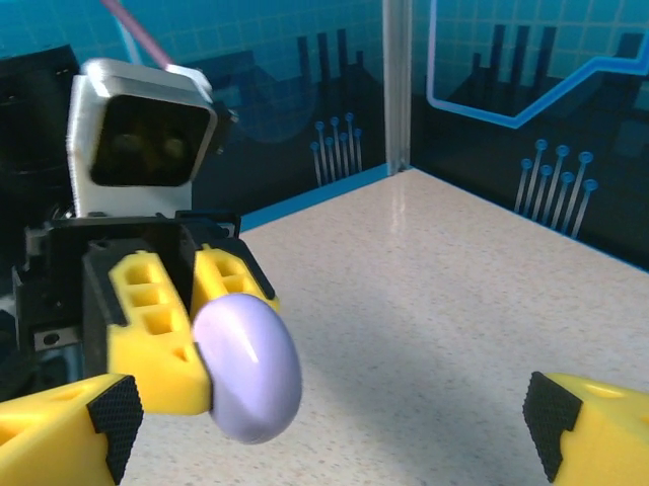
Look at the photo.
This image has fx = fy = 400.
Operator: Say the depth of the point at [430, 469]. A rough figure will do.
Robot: 37cm.
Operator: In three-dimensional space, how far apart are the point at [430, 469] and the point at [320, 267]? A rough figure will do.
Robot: 34cm.
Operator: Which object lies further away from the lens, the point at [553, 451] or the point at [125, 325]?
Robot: The point at [125, 325].
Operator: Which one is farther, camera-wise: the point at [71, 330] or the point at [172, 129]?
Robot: The point at [71, 330].
